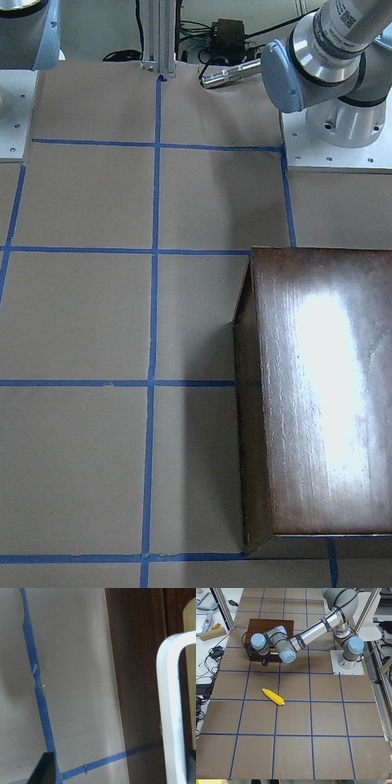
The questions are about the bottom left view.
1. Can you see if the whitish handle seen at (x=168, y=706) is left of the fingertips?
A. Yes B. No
B. No
